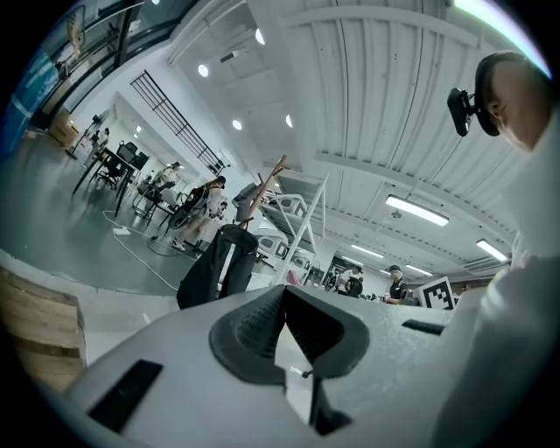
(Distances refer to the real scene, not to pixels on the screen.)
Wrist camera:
> what is distance between the point at column 348, row 167 and the point at column 361, row 136
0.51 m
> what is distance between the point at column 395, row 164 and the point at column 344, row 174
0.93 m
> what is distance between the point at column 221, row 283 and the point at column 199, row 294
0.14 m
> The point at column 361, row 136: less than 0.7 m from camera? Write 1 for yes and 0 for no.
0
> For this image, is the point at column 221, row 283 less than 1.5 m away from the camera? Write 1 for yes and 0 for no.
1
